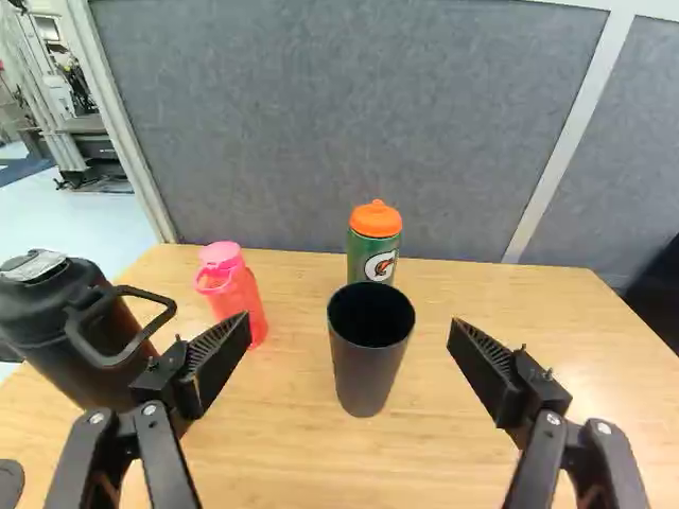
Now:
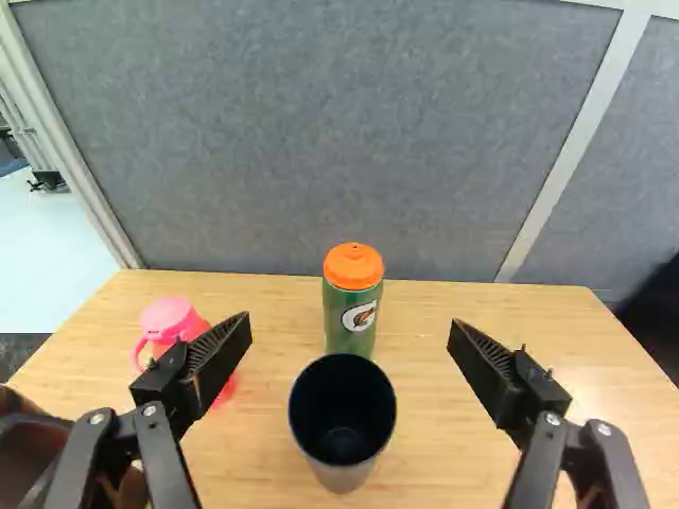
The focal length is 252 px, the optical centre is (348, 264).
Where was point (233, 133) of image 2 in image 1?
[270, 117]
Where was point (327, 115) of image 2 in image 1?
[351, 101]
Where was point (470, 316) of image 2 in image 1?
[479, 290]
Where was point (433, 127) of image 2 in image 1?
[444, 113]
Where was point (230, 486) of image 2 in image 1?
[263, 409]
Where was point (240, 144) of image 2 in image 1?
[274, 127]
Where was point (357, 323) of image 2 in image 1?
[377, 272]
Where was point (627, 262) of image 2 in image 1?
[628, 245]
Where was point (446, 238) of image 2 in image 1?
[455, 218]
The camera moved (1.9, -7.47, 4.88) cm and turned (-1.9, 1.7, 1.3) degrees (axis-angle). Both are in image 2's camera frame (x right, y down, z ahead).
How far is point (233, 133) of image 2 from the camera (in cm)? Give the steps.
Match in image 1: (270, 117)
Lens distortion: small
With the camera's turn undone = (270, 117) rotated by (1.9, -1.7, -1.3) degrees = (257, 106)
Disparity in y = 106 - 133 = -27 px
Pixels from centre = 106 - 264 = -158 px
Depth = (focal length × move down - pixels from centre × move ahead) / disparity = (252 × (-7.47) - (-158) × 4.88) / (-27) = (-1882.44 - (-771.04)) / (-27) = -1111.4 / (-27) = 41.2 cm
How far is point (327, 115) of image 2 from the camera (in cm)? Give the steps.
Match in image 1: (351, 101)
Lens distortion: small
With the camera's turn undone = (351, 101) rotated by (1.9, -1.7, -1.3) degrees = (340, 89)
Disparity in y = 89 - 115 = -26 px
Pixels from centre = 89 - 264 = -175 px
Depth = (focal length × move down - pixels from centre × move ahead) / disparity = (252 × (-7.47) - (-175) × 4.88) / (-26) = (-1882.44 - (-854)) / (-26) = -1028.44 / (-26) = 39.6 cm
